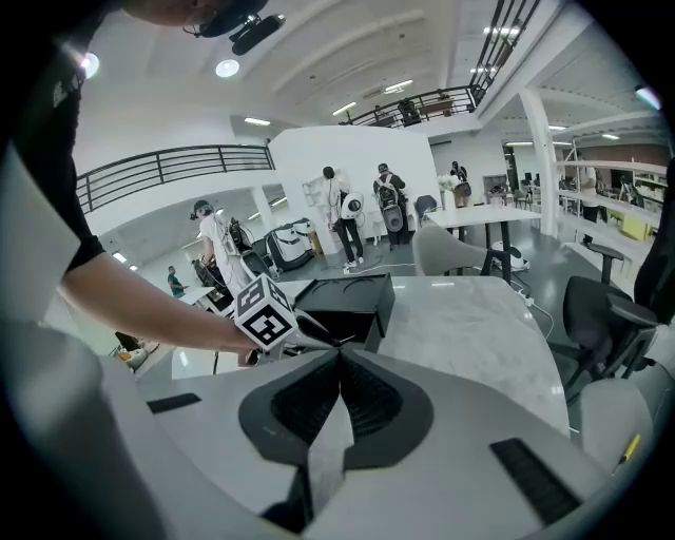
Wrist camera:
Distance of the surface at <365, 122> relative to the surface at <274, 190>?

Approximately 3.668 meters.

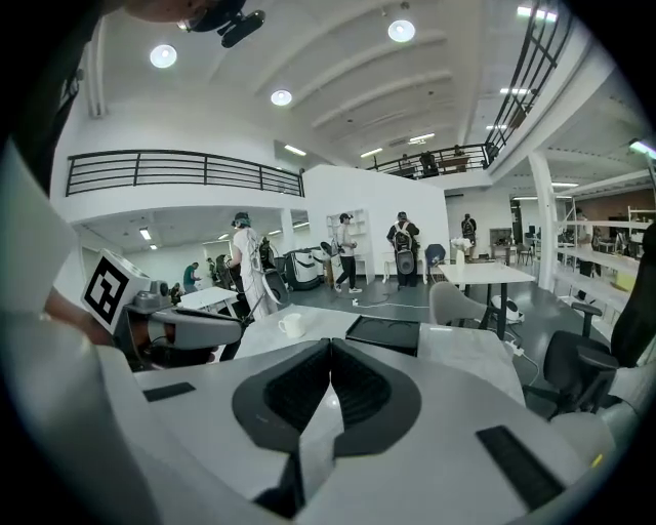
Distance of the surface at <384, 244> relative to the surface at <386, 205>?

Approximately 0.973 meters.

